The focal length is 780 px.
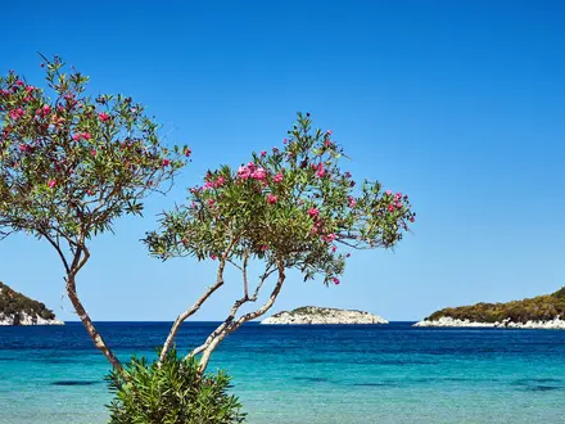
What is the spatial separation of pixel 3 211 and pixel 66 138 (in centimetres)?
173

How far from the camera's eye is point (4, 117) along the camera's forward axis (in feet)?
46.0

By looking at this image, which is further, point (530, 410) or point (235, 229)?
point (530, 410)

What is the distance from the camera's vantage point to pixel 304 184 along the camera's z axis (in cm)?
1426

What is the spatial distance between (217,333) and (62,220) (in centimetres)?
373

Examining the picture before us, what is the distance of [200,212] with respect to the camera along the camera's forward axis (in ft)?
48.9

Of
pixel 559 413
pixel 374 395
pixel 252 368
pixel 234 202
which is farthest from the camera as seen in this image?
pixel 252 368

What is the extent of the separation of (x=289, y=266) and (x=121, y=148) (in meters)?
4.07

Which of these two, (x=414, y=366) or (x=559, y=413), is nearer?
(x=559, y=413)

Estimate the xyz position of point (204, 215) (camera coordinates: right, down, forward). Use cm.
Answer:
(-149, 6, 1498)

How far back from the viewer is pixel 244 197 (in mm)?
13515

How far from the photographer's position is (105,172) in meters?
13.9

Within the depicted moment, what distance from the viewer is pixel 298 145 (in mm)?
14726

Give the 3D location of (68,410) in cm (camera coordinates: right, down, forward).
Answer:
(-798, 740, 2896)

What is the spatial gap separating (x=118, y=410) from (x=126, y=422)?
0.28 meters

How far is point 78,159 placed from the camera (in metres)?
14.2

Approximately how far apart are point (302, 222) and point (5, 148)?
545 cm

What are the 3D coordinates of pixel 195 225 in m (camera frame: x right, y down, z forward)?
(-1.66, 0.26, 14.91)

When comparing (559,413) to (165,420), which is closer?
(165,420)

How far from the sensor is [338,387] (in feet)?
129

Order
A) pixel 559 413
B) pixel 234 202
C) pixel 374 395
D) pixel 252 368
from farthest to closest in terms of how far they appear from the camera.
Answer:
pixel 252 368, pixel 374 395, pixel 559 413, pixel 234 202

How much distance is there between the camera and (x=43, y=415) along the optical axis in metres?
27.5

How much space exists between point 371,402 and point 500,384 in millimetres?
11721
